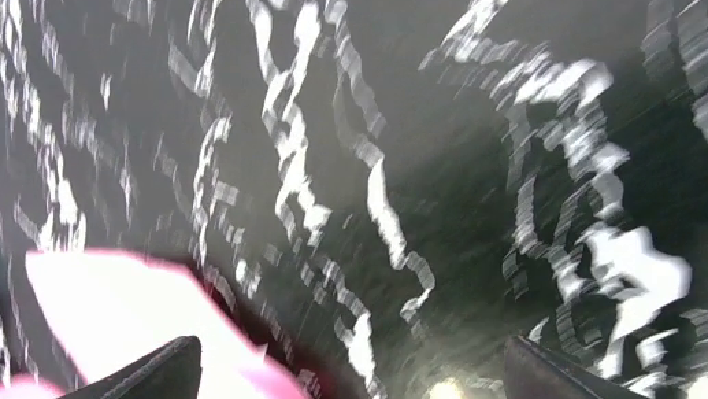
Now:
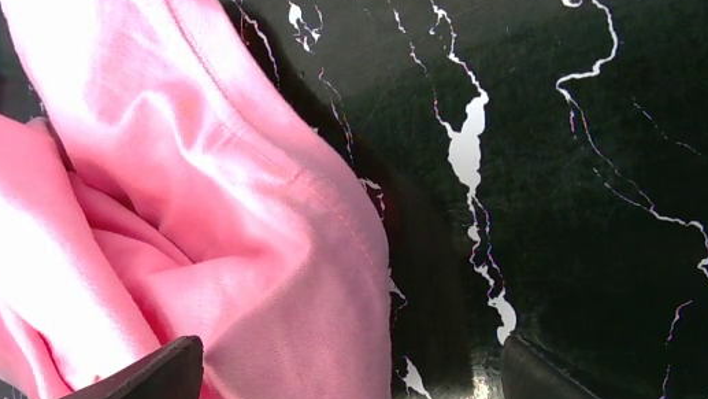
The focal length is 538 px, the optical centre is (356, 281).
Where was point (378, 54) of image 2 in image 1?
[299, 290]
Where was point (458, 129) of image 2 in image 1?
[355, 335]
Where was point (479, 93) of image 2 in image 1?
[364, 312]
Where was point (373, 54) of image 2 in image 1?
[295, 290]
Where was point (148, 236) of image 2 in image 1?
out of view
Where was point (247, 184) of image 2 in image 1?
[224, 394]
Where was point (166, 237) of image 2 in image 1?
out of view
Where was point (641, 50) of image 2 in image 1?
[447, 284]
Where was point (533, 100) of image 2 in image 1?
[395, 315]
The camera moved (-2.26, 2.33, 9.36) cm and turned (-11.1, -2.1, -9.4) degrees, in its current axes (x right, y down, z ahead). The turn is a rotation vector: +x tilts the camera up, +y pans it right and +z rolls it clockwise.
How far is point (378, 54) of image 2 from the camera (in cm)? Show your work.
In image 1: (299, 290)
Lens distortion: small
With the camera's turn undone = (299, 290) rotated by (11.1, 2.1, 9.4) degrees = (326, 177)
Shift in y = 177 − 54 = 123 px
Pixels from centre = 177 − 281 = -104 px
Depth = (focal length × move down − pixels from centre × move ahead) ÷ shift = (538 × 2.33 − (-104) × 9.36) ÷ 123 = (1253.54 − (-973.44)) ÷ 123 = 2226.98 ÷ 123 = 18.1 cm
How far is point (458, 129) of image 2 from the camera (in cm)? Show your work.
In image 1: (355, 335)
Lens distortion: small
With the camera's turn undone = (355, 335) rotated by (11.1, 2.1, 9.4) degrees = (374, 232)
Shift in y = 232 − 129 = 103 px
Pixels from centre = 232 − 281 = -49 px
Depth = (focal length × move down − pixels from centre × move ahead) ÷ shift = (538 × 2.33 − (-49) × 9.36) ÷ 103 = (1253.54 − (-458.64)) ÷ 103 = 1712.18 ÷ 103 = 16.6 cm
